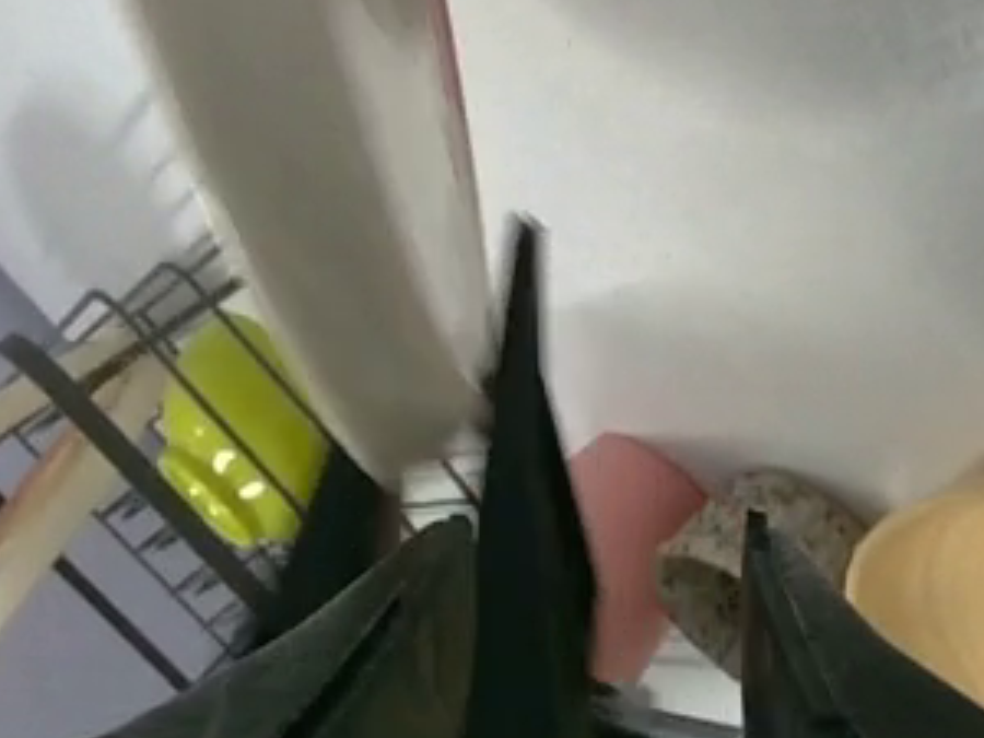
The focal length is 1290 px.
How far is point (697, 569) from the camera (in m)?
0.412
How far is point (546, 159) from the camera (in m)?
0.357
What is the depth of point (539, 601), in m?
0.189
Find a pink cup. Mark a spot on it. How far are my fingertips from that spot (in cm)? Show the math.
Where the fingertips would meet: pixel (602, 546), depth ≈ 14.9 cm
Pink cup: pixel (634, 493), depth ≈ 42.4 cm
Ahead = object depth - fingertip depth = 42.4 - 14.9 = 27.5 cm
Right of the fingertips ≈ 0.1 cm
Down from the fingertips ≈ 1.7 cm
Straight-line distance = √(ahead² + right² + down²) = √(27.5² + 0.1² + 1.7²) = 27.6 cm
